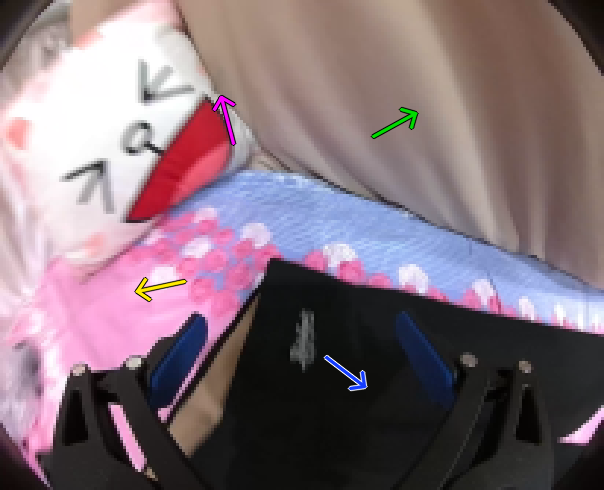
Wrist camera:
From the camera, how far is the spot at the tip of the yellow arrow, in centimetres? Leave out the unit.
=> 21.1
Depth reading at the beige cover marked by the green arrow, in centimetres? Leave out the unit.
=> 15.4
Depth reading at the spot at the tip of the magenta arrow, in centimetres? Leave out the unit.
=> 24.6
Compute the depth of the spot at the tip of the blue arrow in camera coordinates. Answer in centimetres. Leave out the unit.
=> 15.5
